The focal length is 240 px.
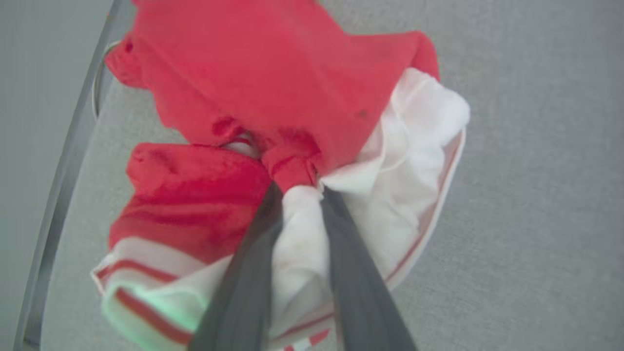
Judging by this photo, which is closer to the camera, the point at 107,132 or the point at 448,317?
the point at 448,317

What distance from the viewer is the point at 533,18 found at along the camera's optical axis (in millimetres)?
170

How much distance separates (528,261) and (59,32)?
2.296ft

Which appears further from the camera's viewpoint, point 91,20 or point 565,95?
point 91,20

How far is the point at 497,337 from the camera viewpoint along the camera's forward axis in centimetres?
15.2

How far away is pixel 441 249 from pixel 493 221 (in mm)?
41

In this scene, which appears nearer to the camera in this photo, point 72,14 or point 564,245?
point 564,245

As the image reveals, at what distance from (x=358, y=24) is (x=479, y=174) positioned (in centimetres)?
13.5

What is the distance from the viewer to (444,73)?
164 millimetres

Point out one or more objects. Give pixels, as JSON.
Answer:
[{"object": "garment", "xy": [272, 83]}]

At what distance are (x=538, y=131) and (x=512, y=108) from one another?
0.96 inches

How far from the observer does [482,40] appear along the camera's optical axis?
16.7 centimetres

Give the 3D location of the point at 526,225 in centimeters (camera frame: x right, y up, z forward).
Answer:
(14.8, -3.9, 15.5)

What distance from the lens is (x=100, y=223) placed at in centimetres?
17.6

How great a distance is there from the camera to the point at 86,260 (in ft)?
0.582

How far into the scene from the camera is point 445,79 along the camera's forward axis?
163mm

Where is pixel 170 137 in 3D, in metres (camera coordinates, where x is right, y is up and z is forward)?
(-0.098, 0.022, 0.166)

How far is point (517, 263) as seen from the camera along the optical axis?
6.05 inches
